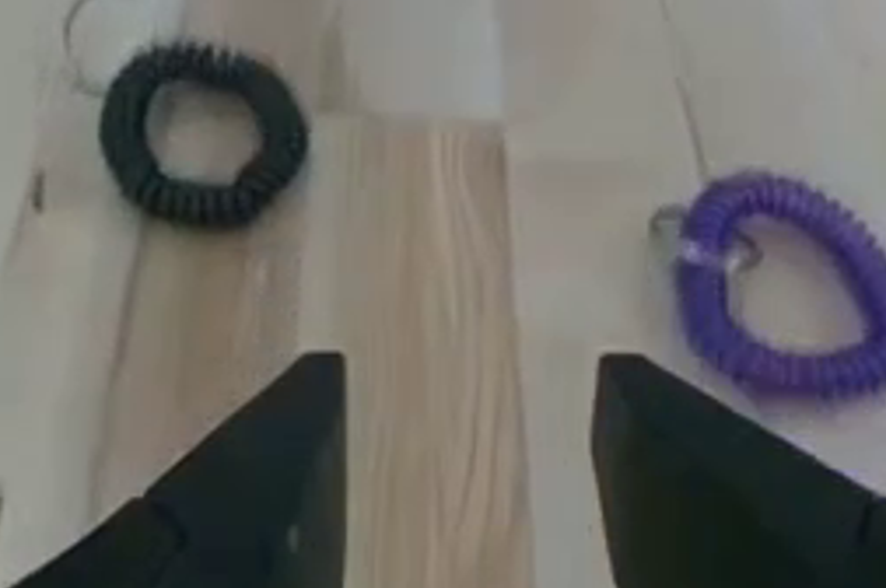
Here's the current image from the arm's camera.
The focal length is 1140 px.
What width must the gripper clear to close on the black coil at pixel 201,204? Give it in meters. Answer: 0.05 meters
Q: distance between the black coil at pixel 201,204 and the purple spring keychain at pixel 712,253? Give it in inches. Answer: 4 inches
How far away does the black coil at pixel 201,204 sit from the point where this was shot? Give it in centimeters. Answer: 24 centimeters
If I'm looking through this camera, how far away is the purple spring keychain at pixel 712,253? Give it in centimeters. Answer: 23 centimeters
